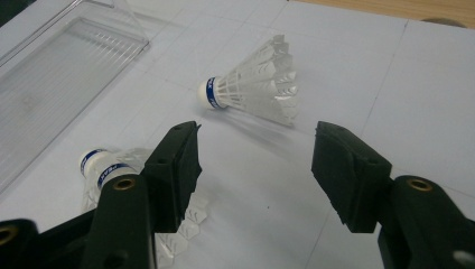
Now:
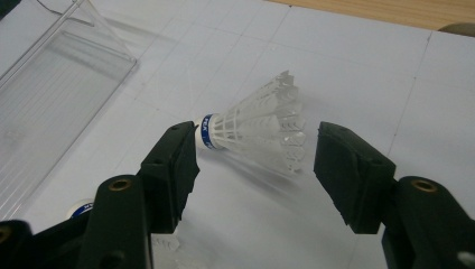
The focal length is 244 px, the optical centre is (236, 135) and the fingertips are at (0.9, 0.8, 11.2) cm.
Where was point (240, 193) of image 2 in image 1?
[240, 146]
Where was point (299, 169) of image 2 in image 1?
[292, 125]
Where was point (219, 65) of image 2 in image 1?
[223, 45]
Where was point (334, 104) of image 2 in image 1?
[324, 75]
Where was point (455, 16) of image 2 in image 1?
[429, 12]
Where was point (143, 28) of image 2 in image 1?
[156, 16]
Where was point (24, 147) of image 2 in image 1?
[39, 111]
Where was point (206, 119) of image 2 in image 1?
[212, 79]
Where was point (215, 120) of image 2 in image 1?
[218, 83]
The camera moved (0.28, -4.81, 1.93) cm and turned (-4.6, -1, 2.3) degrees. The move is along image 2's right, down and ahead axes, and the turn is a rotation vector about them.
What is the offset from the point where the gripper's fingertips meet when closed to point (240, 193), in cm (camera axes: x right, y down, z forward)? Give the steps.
Match in image 1: (240, 146)
Lens distortion: small
Corrected for the turn = (240, 146) rotated by (4.6, 1, -2.3) degrees = (244, 126)
Disparity in y = 126 - 193 = -67 px
Pixels from centre = 126 - 135 = -9 px
Depth = (focal length · move down - pixels from centre · move ahead) / disparity = (244 · (-4.81) - (-9) · 1.93) / (-67) = (-1173.64 - (-17.37)) / (-67) = -1156.27 / (-67) = 17.3 cm
Right of the camera = (x - centre x) · depth / focal length = (240 - 236) · 17.3 / 244 = 0.3 cm
Down from the camera = (y - centre y) · depth / focal length = (193 - 135) · 17.3 / 244 = 4.1 cm
Offset = (right, down, depth) - fingertips = (0.3, 4.1, 17.3) - (0.9, 0.8, 11.2) = (-0.6, 3.3, 6.1) cm
Would closing now pinch that exact spot? no
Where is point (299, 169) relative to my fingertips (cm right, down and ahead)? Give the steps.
Match in image 1: (292, 125)
Lens distortion: small
Corrected for the turn = (292, 125) rotated by (4.6, 1, -2.3) degrees = (296, 103)
Disparity in y = 103 - 169 = -66 px
Pixels from centre = 103 - 135 = -32 px
Depth = (focal length · move down - pixels from centre · move ahead) / disparity = (244 · (-4.81) - (-32) · 1.93) / (-66) = (-1173.64 - (-61.76)) / (-66) = -1111.88 / (-66) = 16.8 cm
Right of the camera = (x - centre x) · depth / focal length = (299 - 236) · 16.8 / 244 = 4.3 cm
Down from the camera = (y - centre y) · depth / focal length = (169 - 135) · 16.8 / 244 = 2.3 cm
Offset = (right, down, depth) - fingertips = (4.3, 2.3, 16.8) - (0.9, 0.8, 11.2) = (3.4, 1.5, 5.6) cm
Would closing now pinch that exact spot? no
